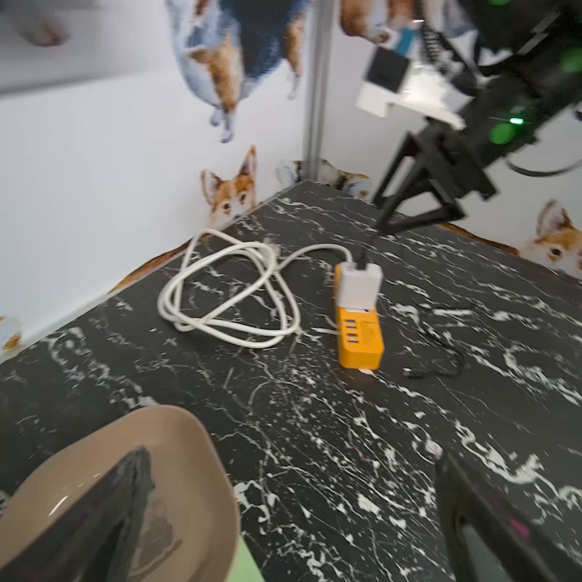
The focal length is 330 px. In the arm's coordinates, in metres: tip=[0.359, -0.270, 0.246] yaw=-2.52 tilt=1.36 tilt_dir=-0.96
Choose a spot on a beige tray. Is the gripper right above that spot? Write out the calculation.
Beige tray: at (180, 478)
Where the gripper would land: below the image
Error right in the image ~ -0.082 m
Error up in the image ~ 0.070 m
Image right, in the arm's axes = (cos(yaw), sin(yaw)) = (cos(-2.52), sin(-2.52)) = (-0.813, -0.582)
Image up, in the arm's axes = (-sin(yaw), cos(yaw)) = (0.582, -0.813)
Move = error right * image right + error up * image up = -0.082 * (-0.813, -0.582) + 0.070 * (0.582, -0.813) = (0.107, -0.009) m
Goal = tip + move = (0.359, -0.270) + (0.107, -0.009) = (0.466, -0.279) m
Length of the move = sqrt(0.107**2 + (-0.009)**2) = 0.107 m
Lined up (within 0.02 m)? 0.107 >= 0.02, so no
